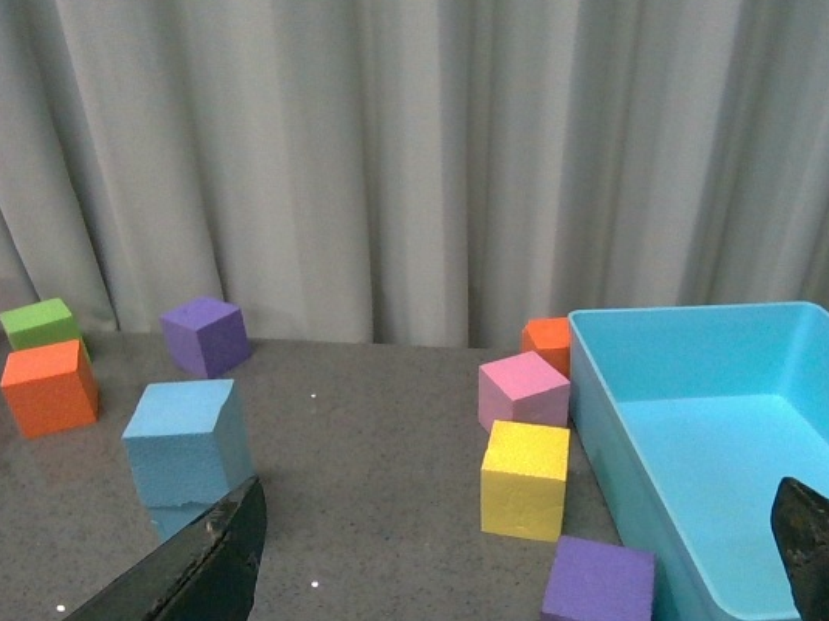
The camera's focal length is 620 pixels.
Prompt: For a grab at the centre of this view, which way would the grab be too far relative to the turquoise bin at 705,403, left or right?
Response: left

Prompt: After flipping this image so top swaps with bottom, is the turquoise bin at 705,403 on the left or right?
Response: right

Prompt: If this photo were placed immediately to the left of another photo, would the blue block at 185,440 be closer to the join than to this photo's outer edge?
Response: no

